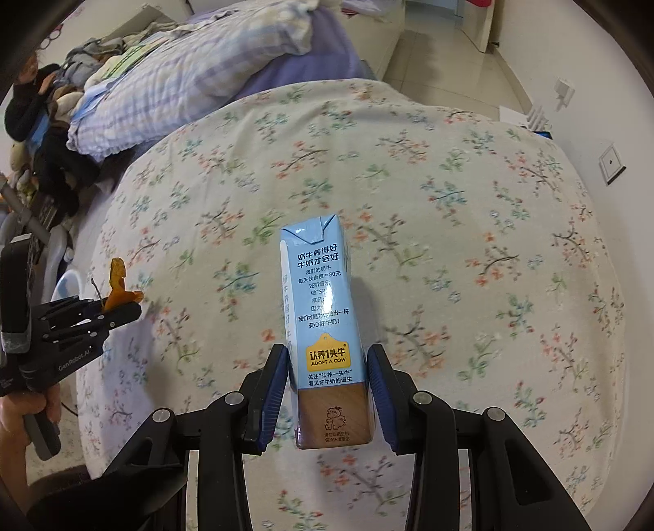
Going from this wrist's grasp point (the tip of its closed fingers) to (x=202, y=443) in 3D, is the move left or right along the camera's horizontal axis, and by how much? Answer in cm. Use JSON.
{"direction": "left", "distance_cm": 3.5}

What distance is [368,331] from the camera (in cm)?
18.2

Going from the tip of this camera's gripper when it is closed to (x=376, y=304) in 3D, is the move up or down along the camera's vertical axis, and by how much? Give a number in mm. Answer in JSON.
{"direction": "up", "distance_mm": 23}

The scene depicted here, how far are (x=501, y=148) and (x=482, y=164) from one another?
47 mm

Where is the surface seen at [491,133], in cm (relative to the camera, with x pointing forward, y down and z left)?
(21.6, -18.8, -19.7)

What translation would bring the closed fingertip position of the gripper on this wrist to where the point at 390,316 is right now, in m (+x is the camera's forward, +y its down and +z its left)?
(0.055, -0.015, -0.045)

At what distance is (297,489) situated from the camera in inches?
5.83

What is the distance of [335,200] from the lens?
0.713 ft

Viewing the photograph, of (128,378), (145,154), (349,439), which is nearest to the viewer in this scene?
(349,439)

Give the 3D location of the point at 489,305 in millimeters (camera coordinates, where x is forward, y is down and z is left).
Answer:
(175, 15, -130)

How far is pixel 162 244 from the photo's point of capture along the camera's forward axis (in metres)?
0.234

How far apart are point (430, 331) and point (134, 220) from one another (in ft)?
1.215

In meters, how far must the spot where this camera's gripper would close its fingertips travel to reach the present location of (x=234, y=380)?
0.099

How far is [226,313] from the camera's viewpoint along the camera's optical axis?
19.8 cm

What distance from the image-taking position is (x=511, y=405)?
0.148 meters

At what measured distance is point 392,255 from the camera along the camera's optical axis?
0.198 meters

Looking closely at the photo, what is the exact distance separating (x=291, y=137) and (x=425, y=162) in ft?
0.488

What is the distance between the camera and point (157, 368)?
19.2 centimetres

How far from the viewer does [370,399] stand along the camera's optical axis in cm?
9.9

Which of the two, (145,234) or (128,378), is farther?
(145,234)

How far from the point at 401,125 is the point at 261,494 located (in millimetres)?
391

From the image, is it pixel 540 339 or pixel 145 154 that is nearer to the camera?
pixel 540 339

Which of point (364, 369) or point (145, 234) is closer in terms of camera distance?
point (364, 369)

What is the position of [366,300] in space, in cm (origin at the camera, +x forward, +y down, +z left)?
(18.9, 1.0, -2.8)

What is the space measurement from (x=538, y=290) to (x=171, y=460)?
10.46 inches

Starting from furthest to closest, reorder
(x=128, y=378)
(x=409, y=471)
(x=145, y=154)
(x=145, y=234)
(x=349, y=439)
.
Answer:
1. (x=145, y=154)
2. (x=145, y=234)
3. (x=128, y=378)
4. (x=409, y=471)
5. (x=349, y=439)

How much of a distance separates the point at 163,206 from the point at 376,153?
10.15 inches
